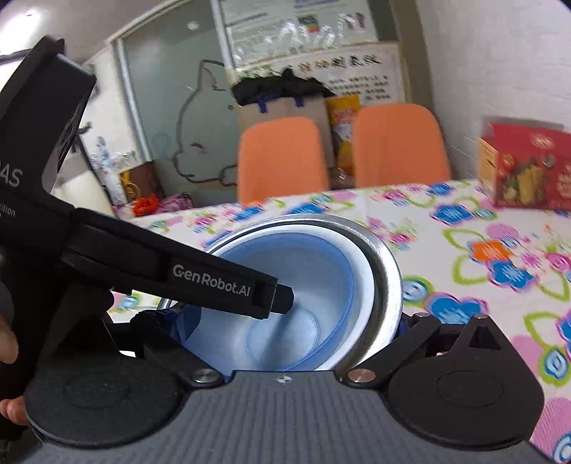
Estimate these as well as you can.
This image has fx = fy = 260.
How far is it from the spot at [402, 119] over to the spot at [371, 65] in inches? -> approximately 20.1 inches
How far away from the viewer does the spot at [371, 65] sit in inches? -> approximately 44.2 inches
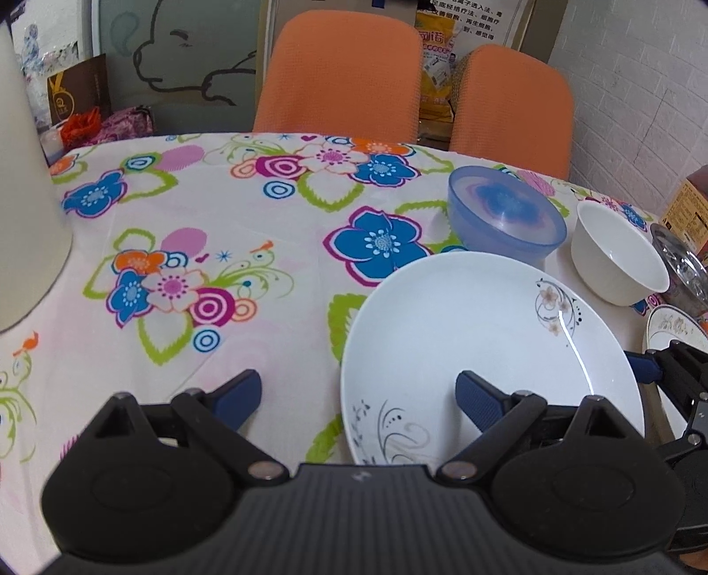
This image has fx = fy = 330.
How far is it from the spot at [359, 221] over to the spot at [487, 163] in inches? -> approximately 8.7 inches
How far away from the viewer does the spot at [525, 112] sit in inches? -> approximately 26.9 inches
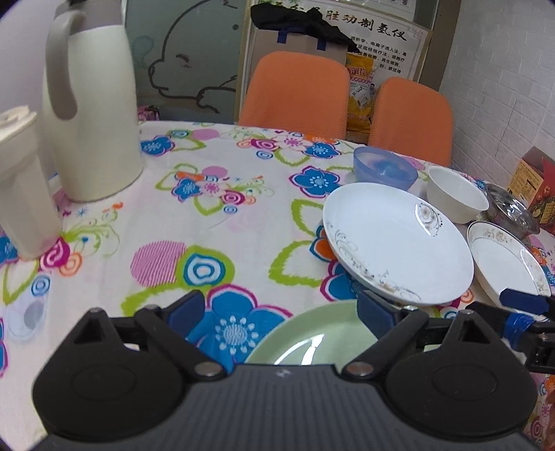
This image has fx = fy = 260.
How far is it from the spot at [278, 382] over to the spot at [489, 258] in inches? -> approximately 14.6 inches
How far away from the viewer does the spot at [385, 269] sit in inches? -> approximately 9.5 inches
